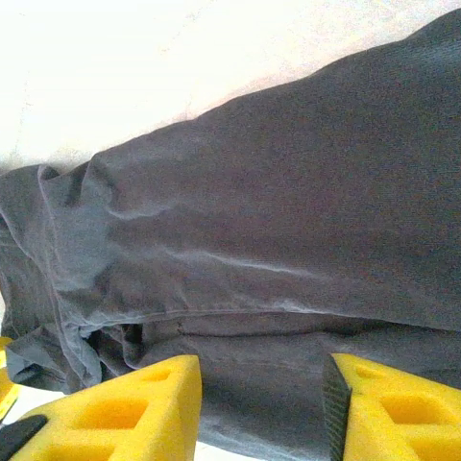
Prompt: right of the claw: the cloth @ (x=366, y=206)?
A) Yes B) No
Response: A)

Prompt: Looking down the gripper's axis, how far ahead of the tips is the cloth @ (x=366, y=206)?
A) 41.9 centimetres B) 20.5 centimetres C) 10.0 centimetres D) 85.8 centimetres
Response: C)

